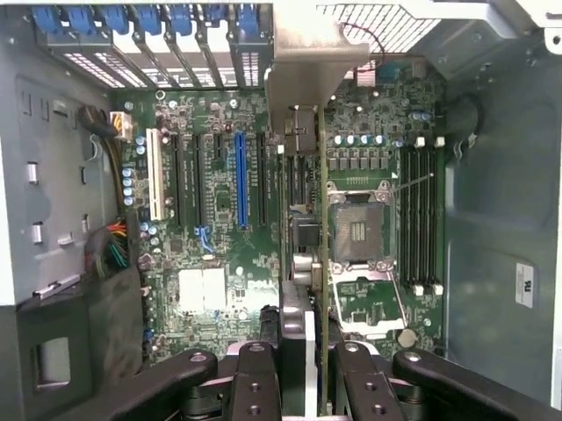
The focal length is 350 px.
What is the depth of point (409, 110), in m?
0.345
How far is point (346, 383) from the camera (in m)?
0.086
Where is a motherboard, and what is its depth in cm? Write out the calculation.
Location: (213, 189)
Edges: (140, 234), (439, 207)
Size in the image = √((439 − 140)² + (234 − 207)²) = 300 px
Physical size ≈ 29.8 cm
Depth = focal length × physical size / size in the image = 350 × 29.8 / 300 = 34.8 cm
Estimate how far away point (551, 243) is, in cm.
21.5
